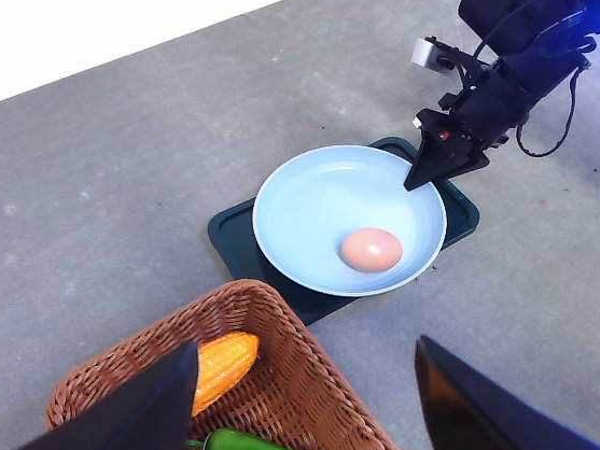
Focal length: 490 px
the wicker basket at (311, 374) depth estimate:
39.1 cm.
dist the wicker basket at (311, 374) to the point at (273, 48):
53.3 cm.
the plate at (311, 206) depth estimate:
55.8 cm.
